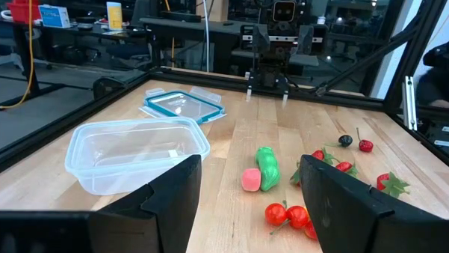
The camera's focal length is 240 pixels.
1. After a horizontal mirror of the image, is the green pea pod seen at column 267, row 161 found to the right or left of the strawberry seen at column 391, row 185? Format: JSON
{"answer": "right"}
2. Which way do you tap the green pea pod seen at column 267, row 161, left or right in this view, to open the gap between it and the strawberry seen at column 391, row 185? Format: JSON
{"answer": "left"}
